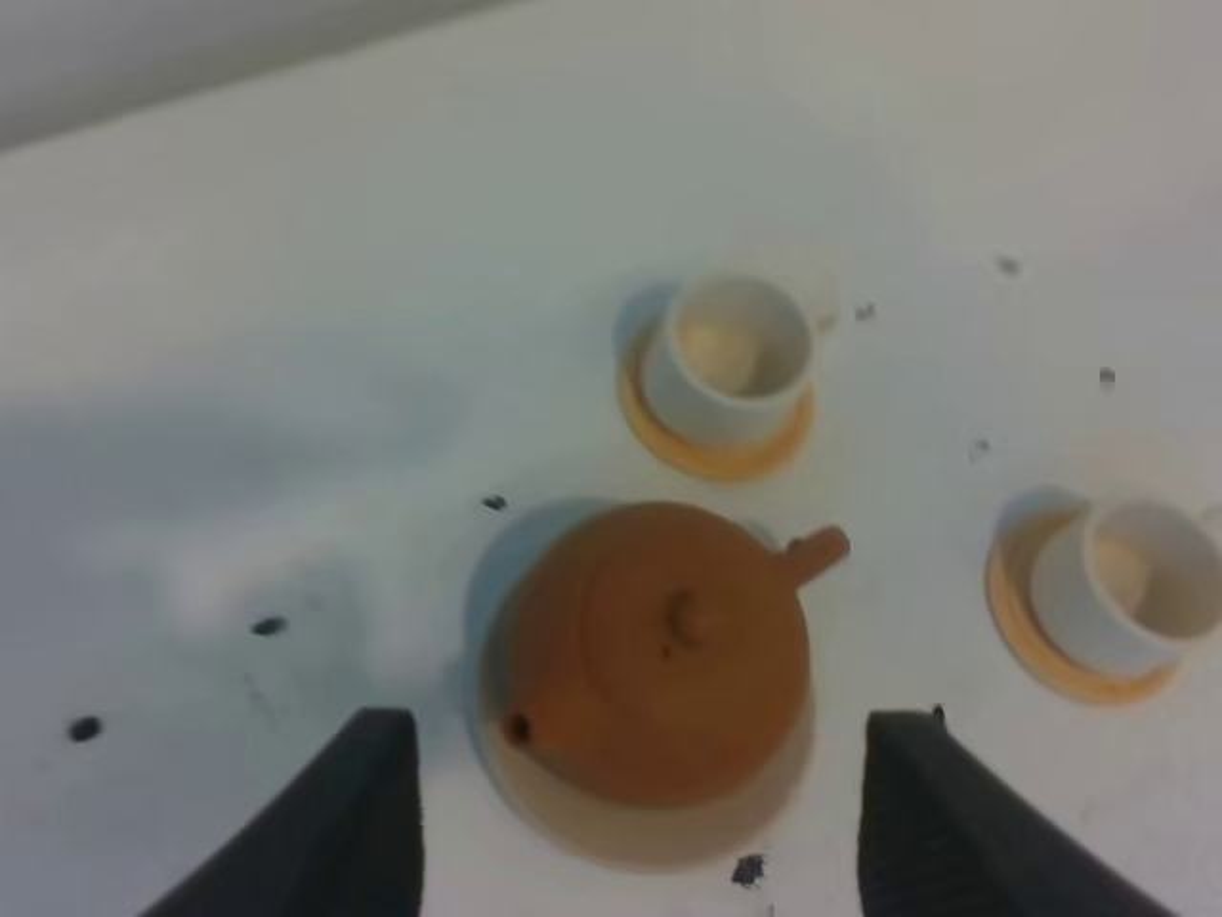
Prompt: How wide is the teapot at <669, 661> from the gripper's point of view, in mm?
Response: 82 mm

Prompt: I'd like the distance from the camera to the teapot at <669, 661>. Answer in mm.
Response: 302 mm

